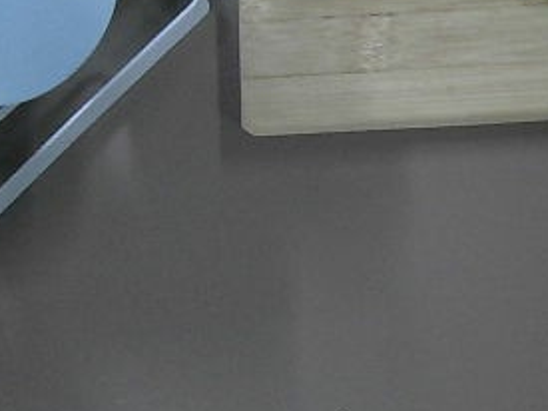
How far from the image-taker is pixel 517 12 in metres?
0.341

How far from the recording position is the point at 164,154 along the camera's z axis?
0.387m

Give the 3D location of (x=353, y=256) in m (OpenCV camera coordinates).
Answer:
(0.031, 0.020, 0.365)

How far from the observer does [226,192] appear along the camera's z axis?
14.93 inches

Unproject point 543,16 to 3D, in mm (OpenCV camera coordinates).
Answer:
(101, -71, 339)

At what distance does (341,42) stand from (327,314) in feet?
0.347

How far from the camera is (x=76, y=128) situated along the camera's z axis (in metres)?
0.392

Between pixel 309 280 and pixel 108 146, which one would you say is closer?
pixel 309 280

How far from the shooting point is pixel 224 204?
1.243ft

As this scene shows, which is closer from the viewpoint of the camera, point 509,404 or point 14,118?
point 509,404

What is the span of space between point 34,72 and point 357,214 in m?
0.133

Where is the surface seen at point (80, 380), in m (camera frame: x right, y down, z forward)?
(-0.076, 0.070, 0.388)

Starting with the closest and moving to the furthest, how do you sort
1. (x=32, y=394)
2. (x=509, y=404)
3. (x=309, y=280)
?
1. (x=509, y=404)
2. (x=309, y=280)
3. (x=32, y=394)

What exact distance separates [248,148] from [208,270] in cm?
5.1

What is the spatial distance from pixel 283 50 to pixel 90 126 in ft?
0.293

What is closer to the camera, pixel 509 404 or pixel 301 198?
pixel 509 404

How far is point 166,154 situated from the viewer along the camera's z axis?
38.7 centimetres

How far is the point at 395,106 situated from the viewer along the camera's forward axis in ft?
1.147

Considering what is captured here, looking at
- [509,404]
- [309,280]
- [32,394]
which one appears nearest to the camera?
[509,404]

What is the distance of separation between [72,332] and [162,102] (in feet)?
0.325

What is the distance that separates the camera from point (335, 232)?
0.367 meters

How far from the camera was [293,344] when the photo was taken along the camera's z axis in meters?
0.368

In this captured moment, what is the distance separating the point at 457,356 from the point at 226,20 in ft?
0.538
